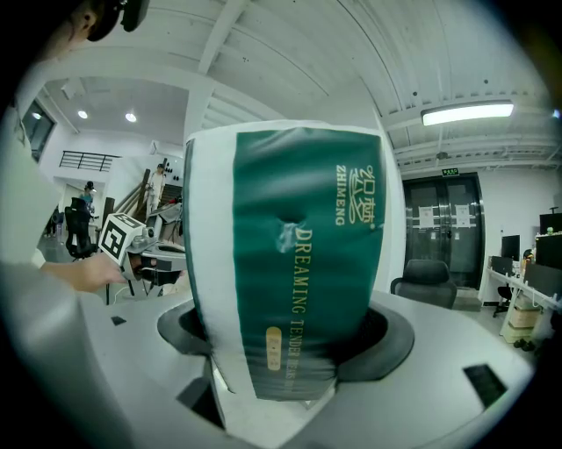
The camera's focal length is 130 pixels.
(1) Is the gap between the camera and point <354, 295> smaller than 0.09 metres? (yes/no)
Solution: yes
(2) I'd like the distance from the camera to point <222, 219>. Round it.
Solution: 0.06 metres
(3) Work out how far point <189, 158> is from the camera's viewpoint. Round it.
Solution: 0.06 metres
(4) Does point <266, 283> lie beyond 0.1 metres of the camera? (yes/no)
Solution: no
